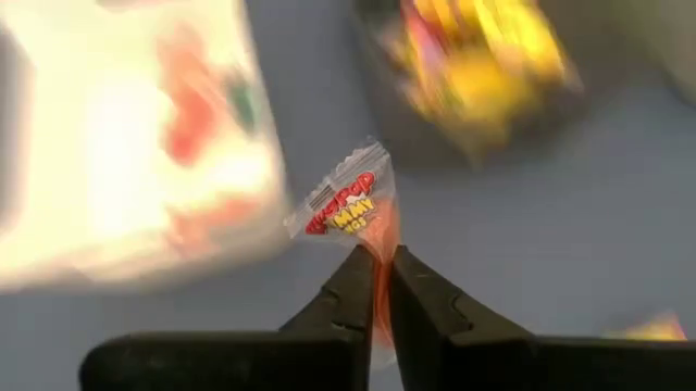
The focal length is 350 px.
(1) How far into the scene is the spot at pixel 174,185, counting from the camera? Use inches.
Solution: 8.9 inches
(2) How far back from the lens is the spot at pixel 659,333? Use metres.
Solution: 0.186 metres
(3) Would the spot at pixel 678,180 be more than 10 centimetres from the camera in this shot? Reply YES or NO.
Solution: YES
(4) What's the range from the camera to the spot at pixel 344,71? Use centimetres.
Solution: 26.8 centimetres
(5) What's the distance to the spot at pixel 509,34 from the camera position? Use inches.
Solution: 8.0 inches
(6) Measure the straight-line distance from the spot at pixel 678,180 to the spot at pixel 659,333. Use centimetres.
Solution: 9.9 centimetres
